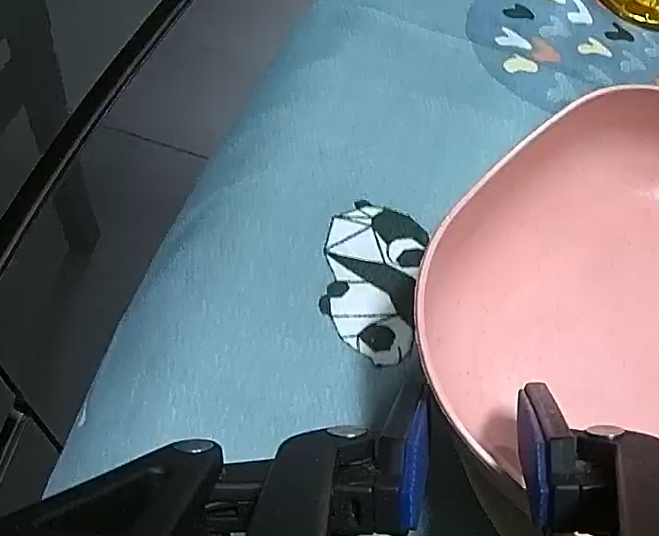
### If you measured straight from the surface at (495, 374) to the surface at (360, 414) with a ruler, what would you get?
A) 4.0 cm
B) 2.3 cm
C) 6.8 cm
D) 11.6 cm
A)

### Would you say the surface at (488, 535) is behind the surface at (258, 137), depth-wise, from the camera's view?
A) No
B) Yes
A)

### what's the real distance the surface at (246, 477) to the surface at (532, 32)
A) 16.9 cm
B) 24.7 cm
B)

